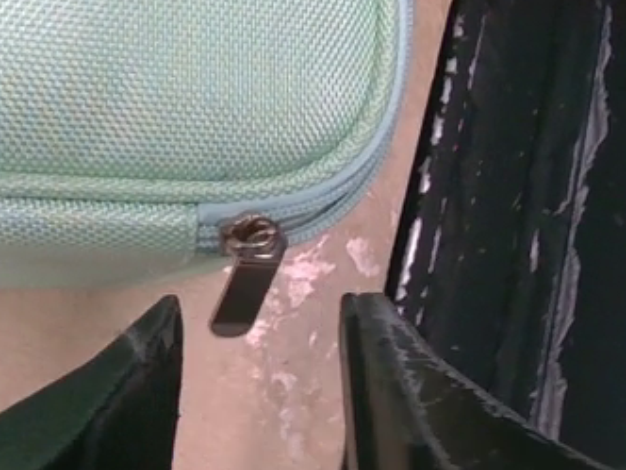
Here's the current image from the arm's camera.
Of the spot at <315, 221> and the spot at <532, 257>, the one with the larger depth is the spot at <532, 257>.
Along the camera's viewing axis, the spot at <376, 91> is 17.8cm out.
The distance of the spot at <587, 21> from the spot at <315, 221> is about 19.9cm.
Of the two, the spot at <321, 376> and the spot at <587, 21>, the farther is the spot at <587, 21>.
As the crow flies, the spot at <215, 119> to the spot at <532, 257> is 16.7cm.
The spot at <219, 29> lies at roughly 16.6cm from the camera.
